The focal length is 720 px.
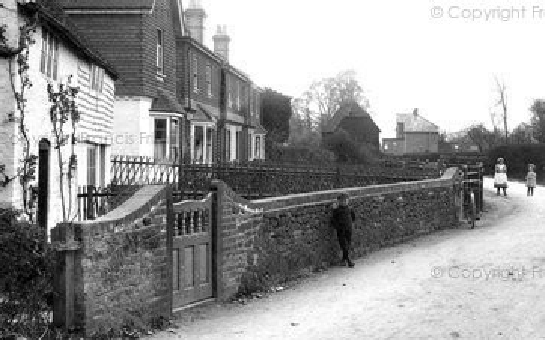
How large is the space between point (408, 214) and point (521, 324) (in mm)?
10031

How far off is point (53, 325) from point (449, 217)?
16.0 metres

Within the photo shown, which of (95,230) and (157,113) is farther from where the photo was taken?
(157,113)

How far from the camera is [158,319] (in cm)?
898

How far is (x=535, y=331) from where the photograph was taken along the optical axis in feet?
27.8

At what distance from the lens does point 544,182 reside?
162ft

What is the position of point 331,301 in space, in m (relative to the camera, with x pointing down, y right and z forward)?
(1.94, 0.88, 10.59)

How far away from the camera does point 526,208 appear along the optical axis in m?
27.2

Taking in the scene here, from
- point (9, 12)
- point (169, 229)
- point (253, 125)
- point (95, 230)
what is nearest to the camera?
point (95, 230)

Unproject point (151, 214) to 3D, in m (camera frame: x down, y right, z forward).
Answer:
(0.54, -1.48, 8.98)

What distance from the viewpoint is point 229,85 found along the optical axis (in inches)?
1593

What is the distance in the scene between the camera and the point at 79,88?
15.8m

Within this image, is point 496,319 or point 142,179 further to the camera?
point 142,179

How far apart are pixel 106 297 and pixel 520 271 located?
7979 millimetres

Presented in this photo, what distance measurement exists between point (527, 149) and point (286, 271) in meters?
51.3

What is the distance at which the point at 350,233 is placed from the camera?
552 inches

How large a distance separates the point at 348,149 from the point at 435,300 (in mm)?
43354

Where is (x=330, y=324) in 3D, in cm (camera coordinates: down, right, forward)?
(194, 74, 909)

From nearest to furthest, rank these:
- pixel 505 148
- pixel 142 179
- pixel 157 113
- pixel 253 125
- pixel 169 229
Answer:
pixel 169 229
pixel 142 179
pixel 157 113
pixel 253 125
pixel 505 148

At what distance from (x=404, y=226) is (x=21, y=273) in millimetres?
12439

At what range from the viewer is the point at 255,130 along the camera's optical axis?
4805 cm

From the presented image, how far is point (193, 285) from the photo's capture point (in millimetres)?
10017

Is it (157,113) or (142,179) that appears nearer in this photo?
(142,179)
